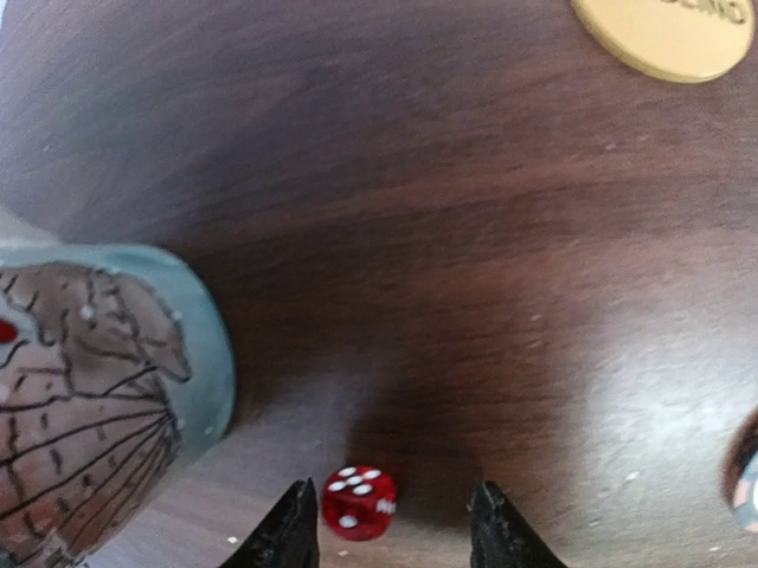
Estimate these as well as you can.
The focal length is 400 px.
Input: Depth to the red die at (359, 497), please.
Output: Approximately 9.2 cm.
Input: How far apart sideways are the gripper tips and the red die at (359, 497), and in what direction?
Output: Left 0.9 cm.
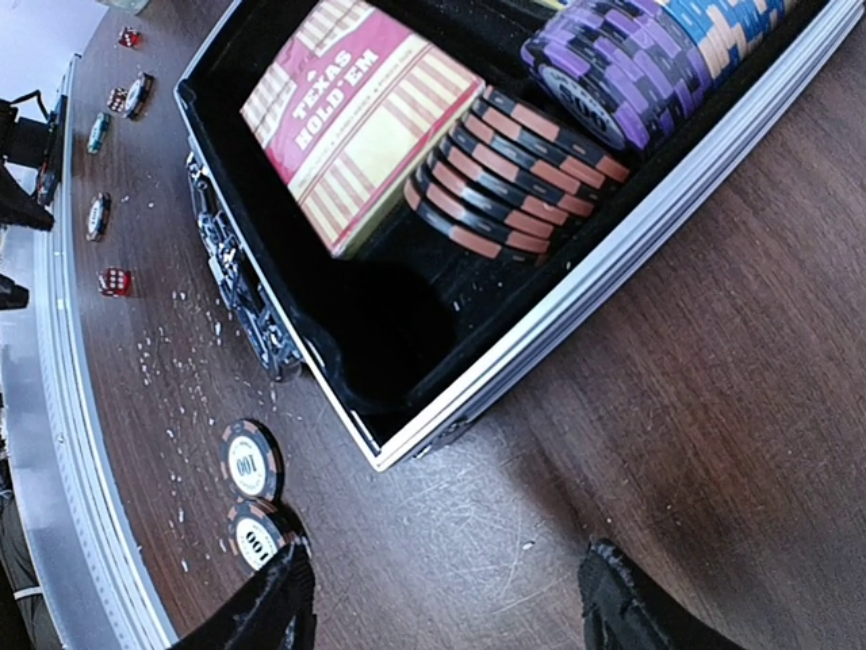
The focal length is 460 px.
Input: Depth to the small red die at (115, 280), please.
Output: Approximately 24.8 cm.
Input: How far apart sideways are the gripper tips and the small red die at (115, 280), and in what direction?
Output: Left 21.4 cm.
